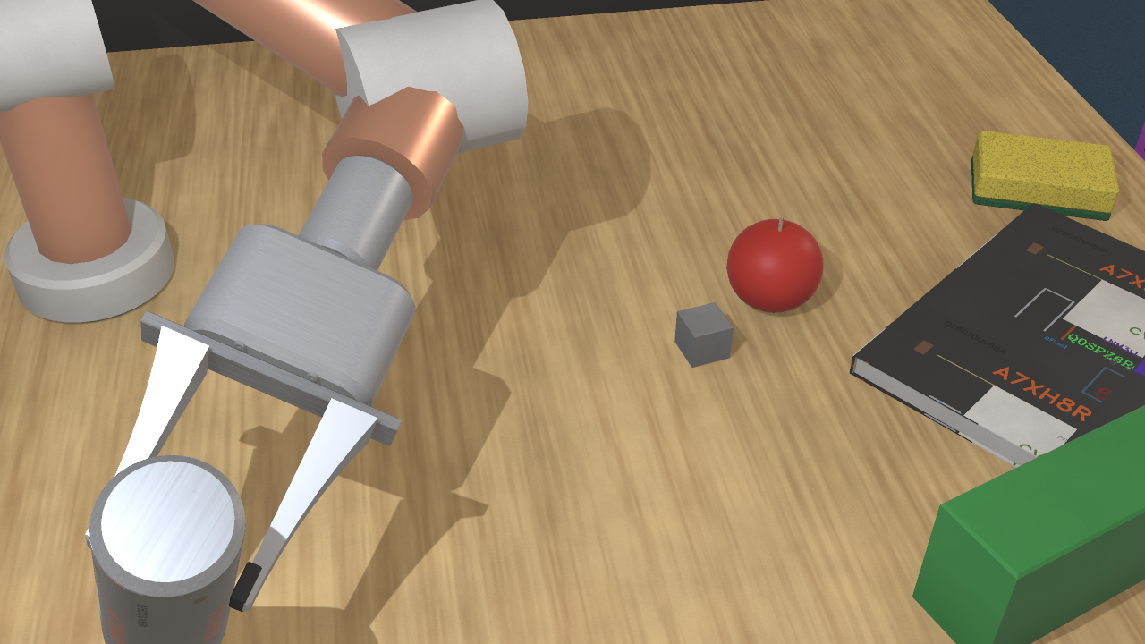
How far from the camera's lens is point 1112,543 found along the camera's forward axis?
574 millimetres

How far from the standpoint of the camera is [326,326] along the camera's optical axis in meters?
0.538

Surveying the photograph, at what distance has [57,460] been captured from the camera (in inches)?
27.20

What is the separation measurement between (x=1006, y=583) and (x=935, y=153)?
0.470 m

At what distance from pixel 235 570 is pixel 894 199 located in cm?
59.4

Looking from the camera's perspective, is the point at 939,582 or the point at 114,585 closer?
the point at 114,585

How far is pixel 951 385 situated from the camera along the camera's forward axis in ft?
2.356

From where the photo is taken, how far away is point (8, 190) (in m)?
0.896

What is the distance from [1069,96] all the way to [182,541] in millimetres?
839

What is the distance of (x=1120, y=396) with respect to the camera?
0.711 meters

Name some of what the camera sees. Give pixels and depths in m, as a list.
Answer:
- block [703,334]: 0.737 m
- sponge [1044,174]: 0.868 m

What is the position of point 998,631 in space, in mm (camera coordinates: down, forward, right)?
(144, 567, 199)

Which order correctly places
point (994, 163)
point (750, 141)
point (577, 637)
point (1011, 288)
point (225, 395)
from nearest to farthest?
1. point (577, 637)
2. point (225, 395)
3. point (1011, 288)
4. point (994, 163)
5. point (750, 141)

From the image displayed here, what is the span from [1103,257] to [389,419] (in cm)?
52.3

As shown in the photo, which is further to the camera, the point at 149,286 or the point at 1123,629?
the point at 149,286

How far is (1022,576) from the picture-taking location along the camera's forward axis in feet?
1.777

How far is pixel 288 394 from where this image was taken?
53.9cm

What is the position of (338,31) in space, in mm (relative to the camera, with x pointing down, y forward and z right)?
(-146, 614, -118)
